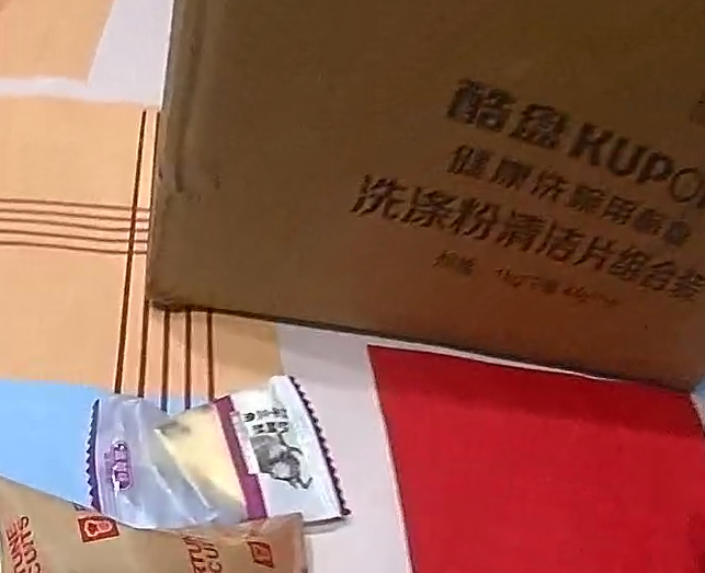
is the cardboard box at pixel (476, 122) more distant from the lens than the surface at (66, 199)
No.
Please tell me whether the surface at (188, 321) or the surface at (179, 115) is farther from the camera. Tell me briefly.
The farther one is the surface at (188, 321).
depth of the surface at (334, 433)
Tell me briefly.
About 192 mm from the camera.
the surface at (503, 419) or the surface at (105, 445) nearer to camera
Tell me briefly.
It looks like the surface at (105, 445) is nearer.
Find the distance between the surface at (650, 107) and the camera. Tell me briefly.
I'd estimate 174 mm.
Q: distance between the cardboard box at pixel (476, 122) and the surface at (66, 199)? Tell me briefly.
I'd say 153 mm.
